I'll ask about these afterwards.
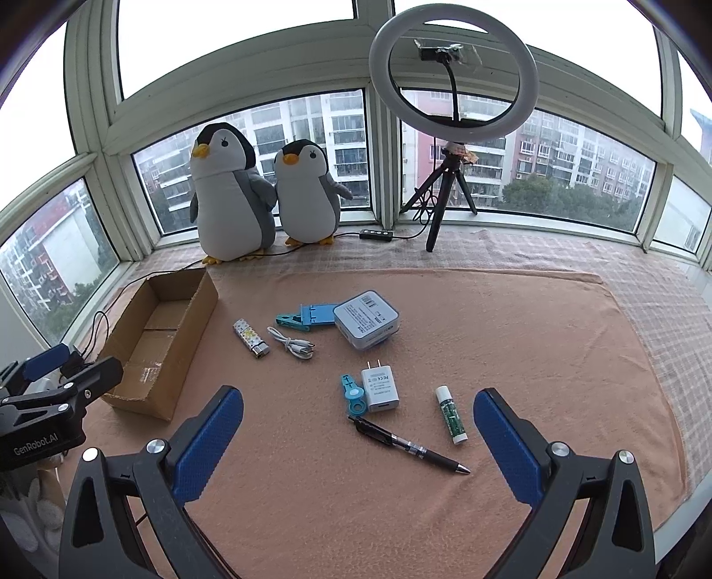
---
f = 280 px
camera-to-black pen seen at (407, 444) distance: 26.8 cm
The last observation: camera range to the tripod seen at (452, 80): 31.3 cm
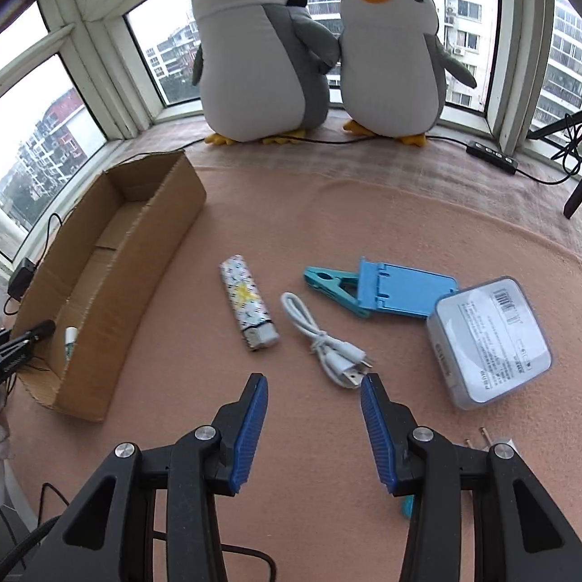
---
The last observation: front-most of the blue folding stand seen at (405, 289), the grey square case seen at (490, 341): the grey square case
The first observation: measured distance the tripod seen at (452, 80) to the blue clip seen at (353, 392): 49.3 cm
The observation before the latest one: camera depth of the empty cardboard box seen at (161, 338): 40.4 cm
